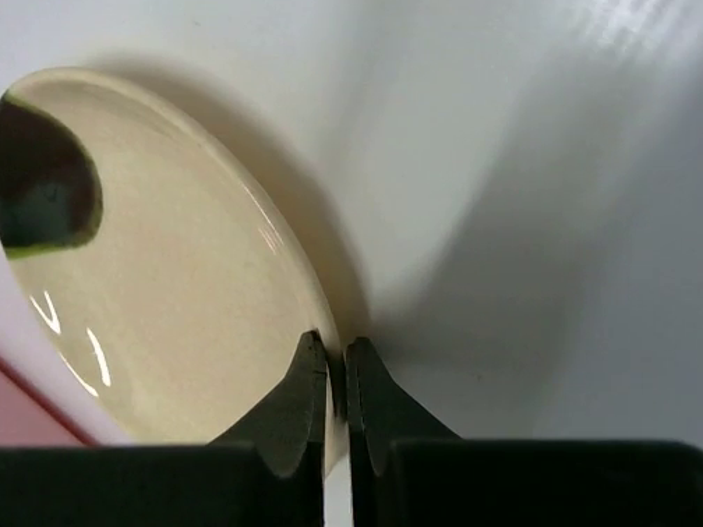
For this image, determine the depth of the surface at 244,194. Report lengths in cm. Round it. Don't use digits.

fourteen centimetres

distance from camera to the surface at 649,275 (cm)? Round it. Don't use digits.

ten centimetres

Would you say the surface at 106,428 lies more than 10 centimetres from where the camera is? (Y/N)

Y

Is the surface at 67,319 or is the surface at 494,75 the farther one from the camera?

the surface at 67,319

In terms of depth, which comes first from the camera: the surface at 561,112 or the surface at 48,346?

the surface at 561,112

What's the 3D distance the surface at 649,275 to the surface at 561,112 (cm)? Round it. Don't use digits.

three centimetres

